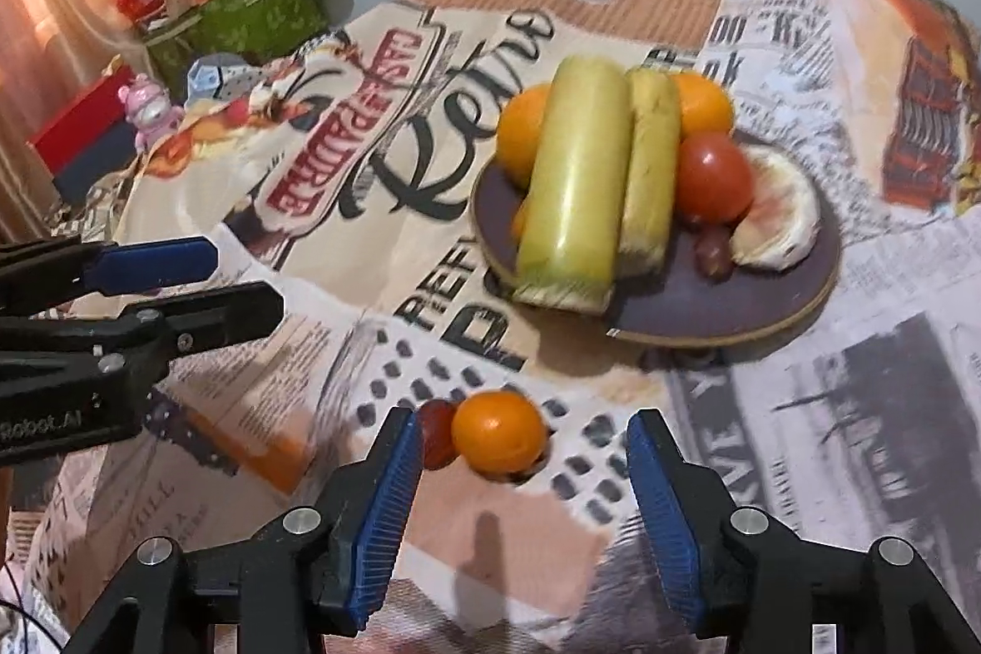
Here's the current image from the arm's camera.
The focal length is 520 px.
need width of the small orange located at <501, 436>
about 33 mm
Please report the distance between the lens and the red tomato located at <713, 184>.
about 232 mm
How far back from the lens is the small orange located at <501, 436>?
about 175 mm
